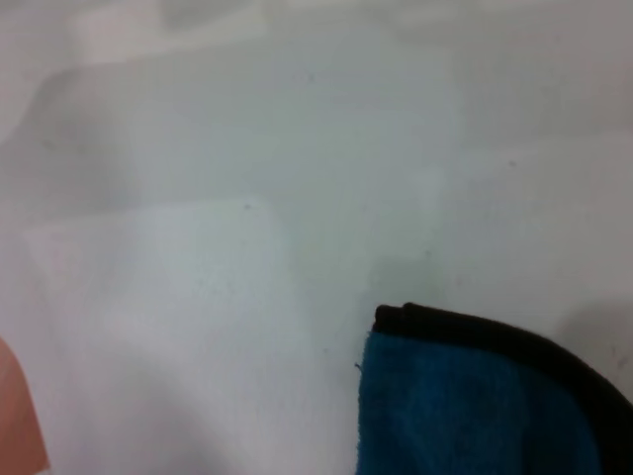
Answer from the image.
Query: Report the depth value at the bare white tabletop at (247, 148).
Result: 23.8 centimeters.
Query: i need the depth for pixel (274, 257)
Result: 22.5 centimeters.
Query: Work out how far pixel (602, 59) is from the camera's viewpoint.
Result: 22.9 centimeters.
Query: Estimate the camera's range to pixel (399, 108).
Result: 23.4 centimeters.
